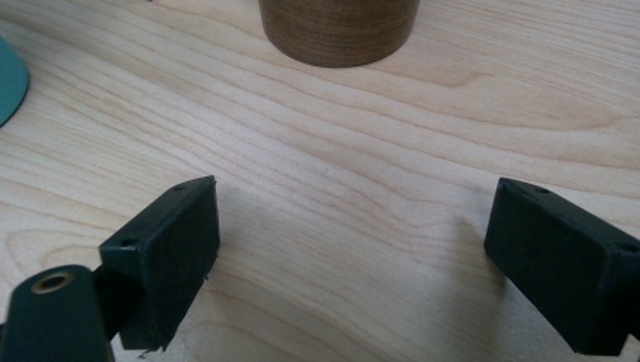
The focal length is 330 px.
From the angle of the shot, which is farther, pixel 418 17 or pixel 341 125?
pixel 418 17

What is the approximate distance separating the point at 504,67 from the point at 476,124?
0.115ft

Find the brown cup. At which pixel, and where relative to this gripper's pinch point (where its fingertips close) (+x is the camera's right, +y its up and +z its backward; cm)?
[340, 30], offset (-0.1, 6.1, -0.7)

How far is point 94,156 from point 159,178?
2.8 centimetres

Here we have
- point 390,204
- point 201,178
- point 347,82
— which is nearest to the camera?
point 201,178

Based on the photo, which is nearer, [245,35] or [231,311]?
[231,311]

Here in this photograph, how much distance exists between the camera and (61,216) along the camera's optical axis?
10.8 cm

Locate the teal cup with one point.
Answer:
(11, 79)

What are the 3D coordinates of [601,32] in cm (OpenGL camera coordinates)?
(12.6, 6.7, -14.6)

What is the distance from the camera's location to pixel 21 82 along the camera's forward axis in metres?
0.129

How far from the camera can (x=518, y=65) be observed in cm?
13.7

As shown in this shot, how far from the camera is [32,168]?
0.381ft

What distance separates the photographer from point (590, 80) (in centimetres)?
13.3

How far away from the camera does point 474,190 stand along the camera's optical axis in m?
0.111

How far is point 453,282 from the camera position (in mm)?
97

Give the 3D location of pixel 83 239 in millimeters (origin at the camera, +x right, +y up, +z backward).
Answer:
(-75, -19, -104)

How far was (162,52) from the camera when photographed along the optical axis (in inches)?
5.59

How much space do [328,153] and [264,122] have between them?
27 mm

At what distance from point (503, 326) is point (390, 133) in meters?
0.071
